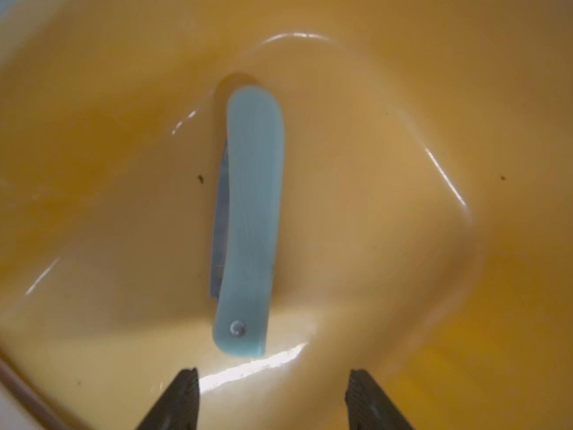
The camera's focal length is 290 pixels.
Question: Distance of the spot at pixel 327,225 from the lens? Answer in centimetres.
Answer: 12.6

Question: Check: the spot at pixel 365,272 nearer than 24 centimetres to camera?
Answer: yes

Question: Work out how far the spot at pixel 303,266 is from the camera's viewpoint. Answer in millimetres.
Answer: 127

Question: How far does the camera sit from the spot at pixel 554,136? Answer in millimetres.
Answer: 85

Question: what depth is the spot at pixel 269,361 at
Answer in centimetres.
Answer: 12.9

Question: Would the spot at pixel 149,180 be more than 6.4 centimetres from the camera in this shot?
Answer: yes

